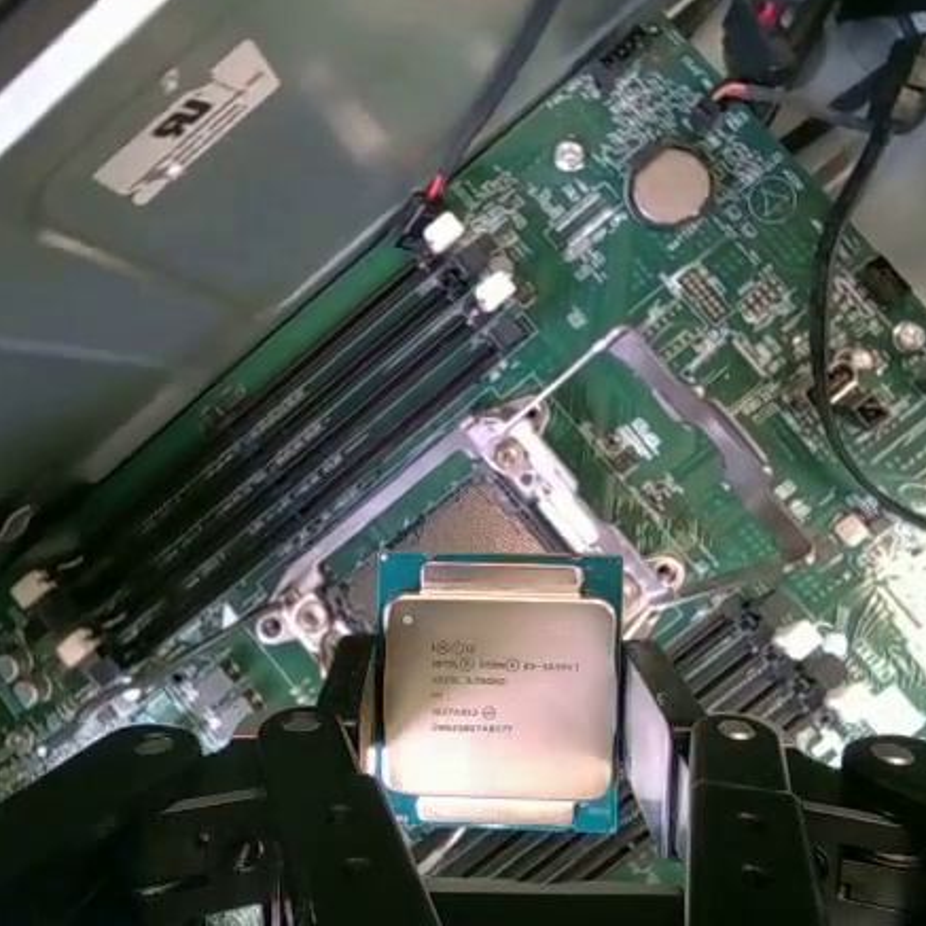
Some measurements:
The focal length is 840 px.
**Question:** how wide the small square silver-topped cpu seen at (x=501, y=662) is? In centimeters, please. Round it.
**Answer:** Around 4 cm.

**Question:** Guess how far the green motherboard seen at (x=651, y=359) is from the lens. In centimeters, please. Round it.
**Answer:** Around 17 cm.

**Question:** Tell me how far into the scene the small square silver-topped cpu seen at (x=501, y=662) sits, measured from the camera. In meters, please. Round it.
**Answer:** Around 0.14 m.

